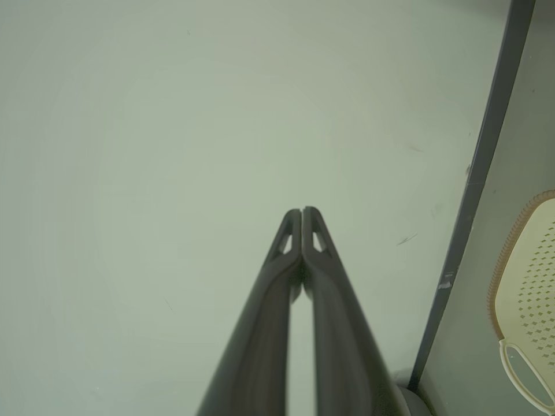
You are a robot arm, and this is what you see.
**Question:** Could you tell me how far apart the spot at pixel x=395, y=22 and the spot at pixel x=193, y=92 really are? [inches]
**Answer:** Approximately 13.8 inches

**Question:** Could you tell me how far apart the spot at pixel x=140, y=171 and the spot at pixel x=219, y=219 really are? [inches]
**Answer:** Approximately 7.4 inches

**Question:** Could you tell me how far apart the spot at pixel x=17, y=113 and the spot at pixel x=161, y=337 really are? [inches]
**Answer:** Approximately 25.4 inches

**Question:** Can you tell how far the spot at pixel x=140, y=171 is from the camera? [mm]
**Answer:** Approximately 548 millimetres

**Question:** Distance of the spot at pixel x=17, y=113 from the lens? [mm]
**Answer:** Approximately 458 millimetres

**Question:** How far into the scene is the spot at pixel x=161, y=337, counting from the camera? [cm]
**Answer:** Approximately 82.8 centimetres

